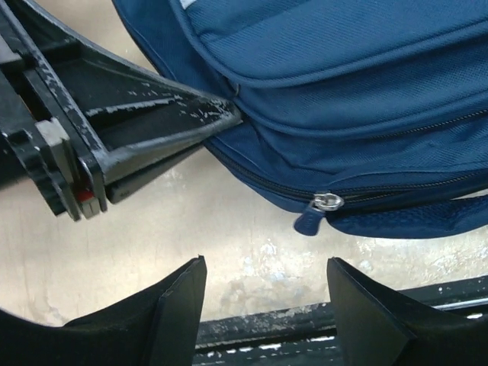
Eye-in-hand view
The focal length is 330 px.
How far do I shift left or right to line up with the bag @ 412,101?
Right: 0.066 meters.
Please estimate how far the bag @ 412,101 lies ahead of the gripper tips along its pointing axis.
0.050 meters.
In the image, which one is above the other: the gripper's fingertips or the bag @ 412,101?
The bag @ 412,101.
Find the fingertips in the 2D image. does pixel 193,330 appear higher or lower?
Lower.
